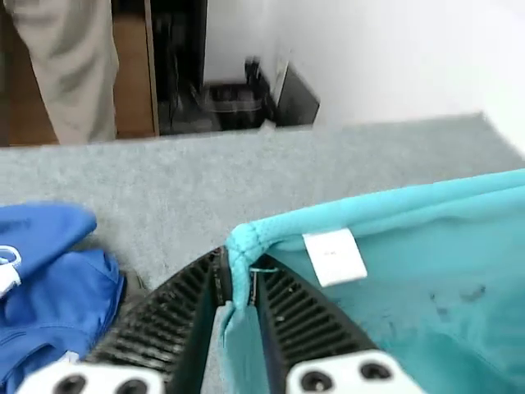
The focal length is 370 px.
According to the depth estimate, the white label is 12.8 cm from the camera.
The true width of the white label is 1.7 cm.
